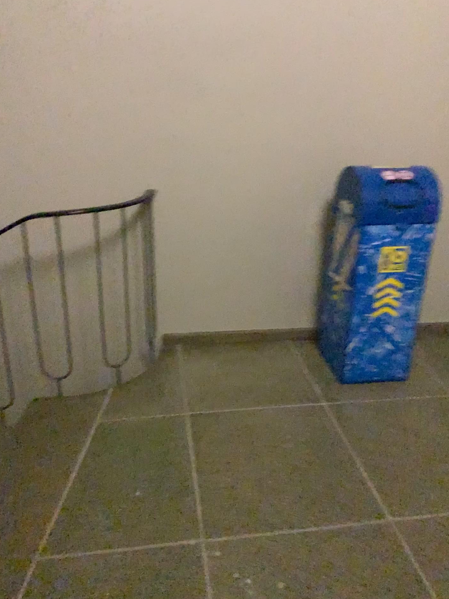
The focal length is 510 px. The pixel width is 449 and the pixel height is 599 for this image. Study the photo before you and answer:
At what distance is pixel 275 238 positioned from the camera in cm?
286

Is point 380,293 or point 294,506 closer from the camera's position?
point 294,506

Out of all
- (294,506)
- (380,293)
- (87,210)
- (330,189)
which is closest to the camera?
(294,506)

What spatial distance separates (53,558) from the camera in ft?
5.35

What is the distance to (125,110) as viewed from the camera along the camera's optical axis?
2498mm

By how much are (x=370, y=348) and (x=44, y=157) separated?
192cm

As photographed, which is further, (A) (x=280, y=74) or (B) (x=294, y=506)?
(A) (x=280, y=74)

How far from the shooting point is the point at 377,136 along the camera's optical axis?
2.71 meters

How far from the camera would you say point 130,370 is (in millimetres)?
2877

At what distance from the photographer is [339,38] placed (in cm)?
251

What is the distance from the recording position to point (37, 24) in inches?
90.7

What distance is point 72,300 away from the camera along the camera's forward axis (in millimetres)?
2791

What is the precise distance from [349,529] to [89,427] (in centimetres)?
118

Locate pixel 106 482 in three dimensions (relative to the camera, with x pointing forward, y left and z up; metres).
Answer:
(1.96, 0.46, -0.70)

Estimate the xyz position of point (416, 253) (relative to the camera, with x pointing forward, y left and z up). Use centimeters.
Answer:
(231, -88, 21)

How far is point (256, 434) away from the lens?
2242mm

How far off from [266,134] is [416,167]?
783mm

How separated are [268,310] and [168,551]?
160 cm

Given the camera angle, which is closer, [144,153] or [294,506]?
[294,506]

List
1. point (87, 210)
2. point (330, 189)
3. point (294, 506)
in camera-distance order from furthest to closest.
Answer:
point (330, 189)
point (87, 210)
point (294, 506)

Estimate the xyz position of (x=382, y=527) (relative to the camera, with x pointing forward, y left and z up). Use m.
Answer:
(1.77, -0.55, -0.80)

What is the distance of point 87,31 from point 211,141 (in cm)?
76

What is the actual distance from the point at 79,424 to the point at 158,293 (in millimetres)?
895
